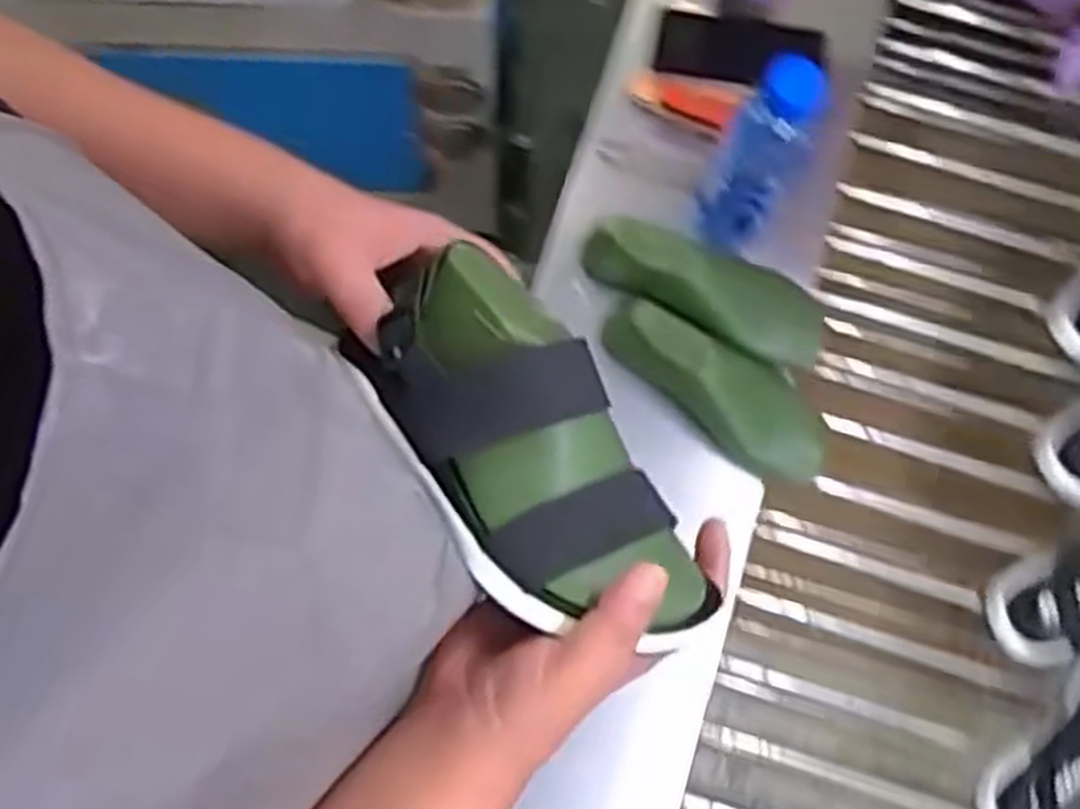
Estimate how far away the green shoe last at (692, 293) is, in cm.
85.6
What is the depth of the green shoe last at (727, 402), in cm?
82.9
